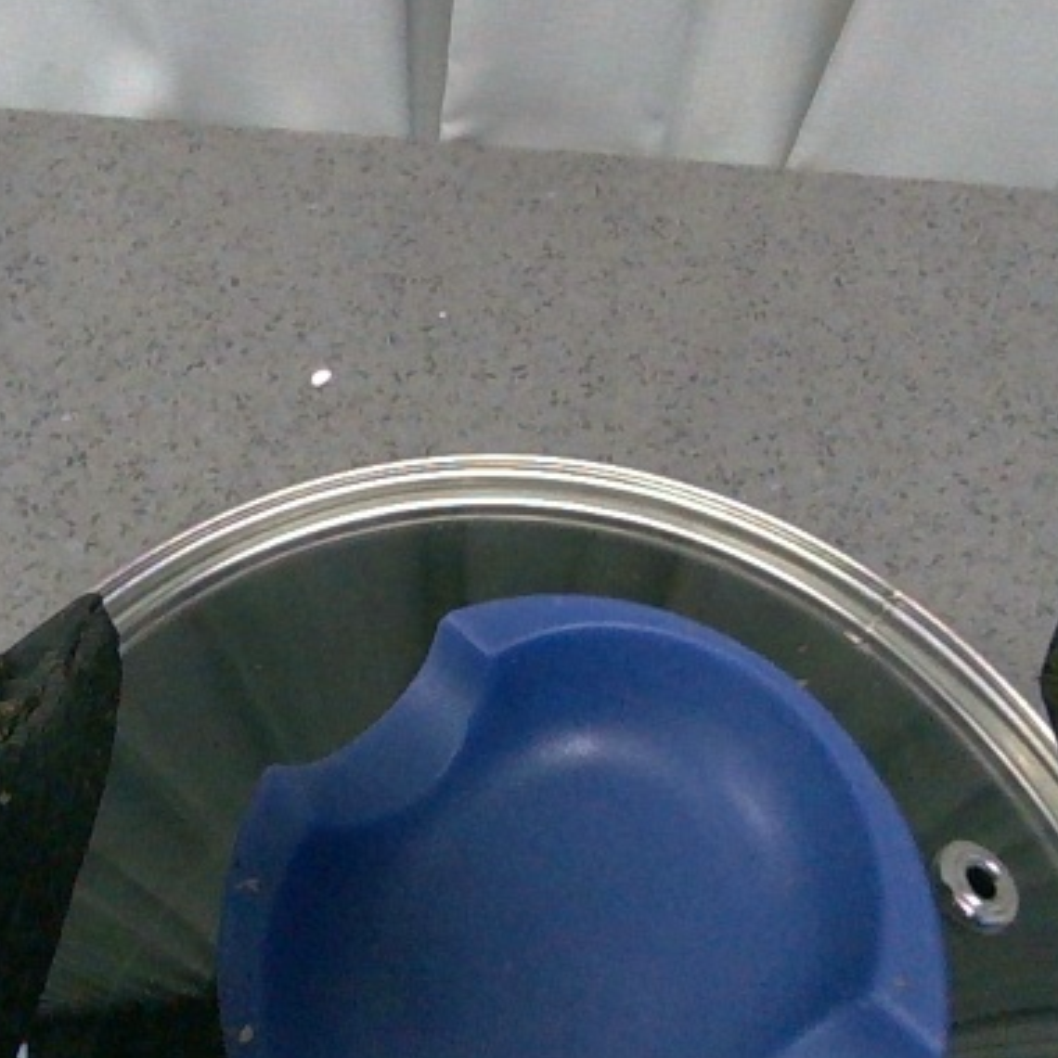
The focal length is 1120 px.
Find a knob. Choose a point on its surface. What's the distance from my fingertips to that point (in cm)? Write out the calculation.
Where the fingertips would meet: pixel (585, 640), depth ≈ 10.2 cm
Knob: pixel (586, 842), depth ≈ 10.0 cm
Ahead = object depth − fingertip depth = 10.0 − 10.2 = -0.2 cm
Right of the fingertips ≈ 0.0 cm
Down from the fingertips ≈ 1.8 cm
Distance = √(ahead² + right² + down²) = √((-0.2)² + 0.0² + 1.8²) = 1.8 cm
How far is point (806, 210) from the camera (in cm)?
37.9
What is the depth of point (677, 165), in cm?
39.1
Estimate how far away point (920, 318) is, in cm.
34.6
